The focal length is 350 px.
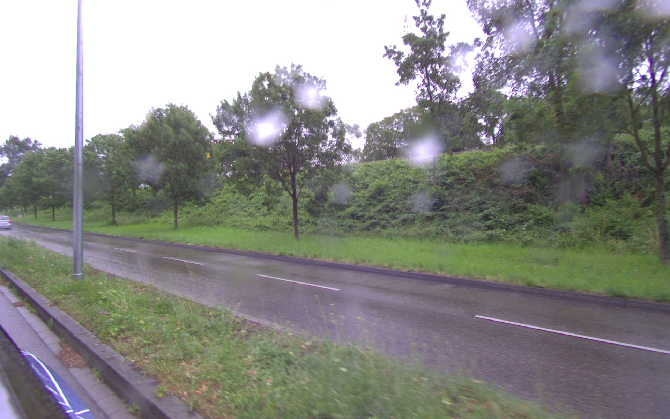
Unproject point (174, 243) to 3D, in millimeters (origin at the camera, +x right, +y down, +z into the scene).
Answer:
(-8984, 1992, 20160)

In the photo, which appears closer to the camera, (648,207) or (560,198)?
(648,207)

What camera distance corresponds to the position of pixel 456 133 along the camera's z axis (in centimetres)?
5053

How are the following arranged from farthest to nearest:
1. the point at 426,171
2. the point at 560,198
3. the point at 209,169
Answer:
the point at 209,169 → the point at 426,171 → the point at 560,198

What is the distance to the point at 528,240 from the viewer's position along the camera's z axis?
13883 mm

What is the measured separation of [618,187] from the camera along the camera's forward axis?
15.7 meters

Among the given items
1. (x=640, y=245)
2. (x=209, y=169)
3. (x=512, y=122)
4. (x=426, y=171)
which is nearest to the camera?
(x=512, y=122)

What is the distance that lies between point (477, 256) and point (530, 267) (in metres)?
2.42

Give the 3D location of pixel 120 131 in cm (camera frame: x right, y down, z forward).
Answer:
(-3337, -1192, 5559)

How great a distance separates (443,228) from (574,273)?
8.12m

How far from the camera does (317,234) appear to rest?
2180cm

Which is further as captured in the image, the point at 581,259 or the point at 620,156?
the point at 620,156

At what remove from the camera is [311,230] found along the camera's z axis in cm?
2259

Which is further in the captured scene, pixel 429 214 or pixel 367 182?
pixel 367 182

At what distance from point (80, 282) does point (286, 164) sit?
15.3 meters

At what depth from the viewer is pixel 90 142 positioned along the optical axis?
126ft

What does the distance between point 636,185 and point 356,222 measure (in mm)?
13704

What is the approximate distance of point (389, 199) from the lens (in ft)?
77.8

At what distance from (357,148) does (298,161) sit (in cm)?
353

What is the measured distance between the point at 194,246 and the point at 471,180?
1601cm

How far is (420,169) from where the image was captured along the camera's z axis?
2568cm

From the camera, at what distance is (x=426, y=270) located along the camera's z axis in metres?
10.0

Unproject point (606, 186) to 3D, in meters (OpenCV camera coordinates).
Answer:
(12.48, -0.95, 15.70)
